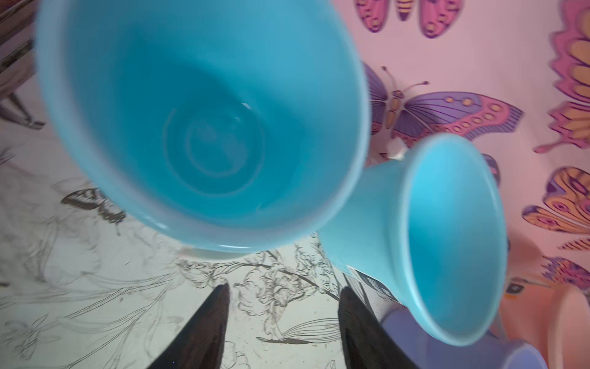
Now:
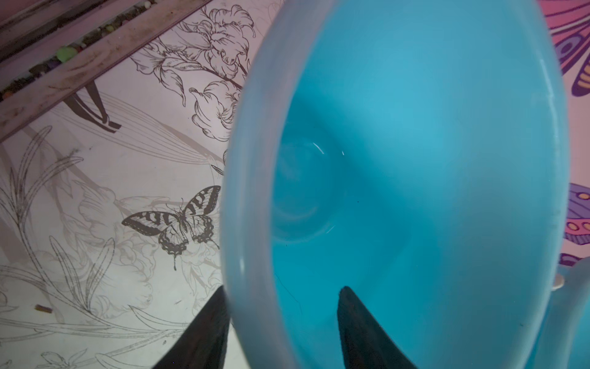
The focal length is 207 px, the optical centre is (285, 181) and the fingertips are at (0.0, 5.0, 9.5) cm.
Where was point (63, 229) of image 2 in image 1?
[7, 214]
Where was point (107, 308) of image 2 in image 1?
[61, 276]
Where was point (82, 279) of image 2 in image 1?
[32, 254]
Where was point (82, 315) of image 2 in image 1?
[38, 285]
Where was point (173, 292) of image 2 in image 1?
[120, 255]
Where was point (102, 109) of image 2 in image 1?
[26, 112]
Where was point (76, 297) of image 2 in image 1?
[29, 270]
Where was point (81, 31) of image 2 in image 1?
out of view
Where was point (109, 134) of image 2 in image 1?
[35, 131]
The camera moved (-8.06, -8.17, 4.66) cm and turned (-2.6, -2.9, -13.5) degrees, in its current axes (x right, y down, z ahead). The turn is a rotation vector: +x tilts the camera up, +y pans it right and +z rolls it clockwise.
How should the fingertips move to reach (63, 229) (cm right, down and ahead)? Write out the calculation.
Same point in image 1: (7, 214)
Lens distortion: small
Corrected for the turn = (7, 214) rotated by (2.6, 2.9, 13.5) degrees = (35, 142)
Shift in y = 142 - 229 = -87 px
Pixels from centre = 142 - 181 = -39 px
Depth = (focal length * move down - pixels from centre * move ahead) / shift = (207 * (-8.17) - (-39) * 4.66) / (-87) = (-1691.19 - (-181.74)) / (-87) = -1509.45 / (-87) = 17.4 cm
Right of the camera ~ -18.7 cm
Down from the camera ~ 3.8 cm
From the fingertips = (right, down, depth) - fingertips = (-18.7, 3.8, 17.4) - (0.0, 5.0, 9.5) = (-18.7, -1.2, 7.9) cm
Between the fingers? no
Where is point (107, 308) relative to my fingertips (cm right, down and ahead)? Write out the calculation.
Same point in image 1: (61, 276)
Lens distortion: small
Corrected for the turn = (61, 276) rotated by (2.6, 2.9, 13.5) degrees = (72, 211)
Shift in y = 211 - 308 = -97 px
Pixels from centre = 211 - 181 = 30 px
Depth = (focal length * move down - pixels from centre * move ahead) / shift = (207 * (-8.17) - 30 * 4.66) / (-97) = (-1691.19 - 139.8) / (-97) = -1830.99 / (-97) = 18.9 cm
Right of the camera ~ -16.2 cm
Down from the camera ~ 11.0 cm
From the fingertips = (right, down, depth) - fingertips = (-16.2, 11.0, 18.9) - (0.0, 5.0, 9.5) = (-16.2, 6.0, 9.4) cm
Between the fingers? no
